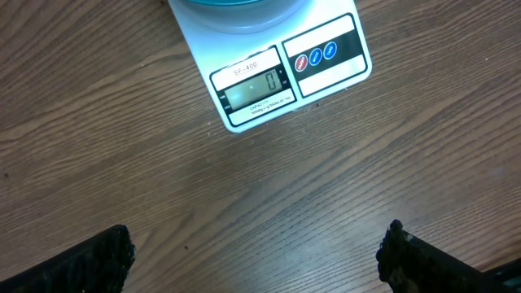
(1) How far does the hand need to go straight ahead to be even with the white scale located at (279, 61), in mm?
Solution: 183
(2) Which way, and how far, should the hand shift sideways to be centered on the white scale, in mm? Use signs: + is right.
Solution: +17
(3) how far up or down should you move the gripper, in its own frame, to line up on the white scale, in mm? Count up as positive.
Solution: +36
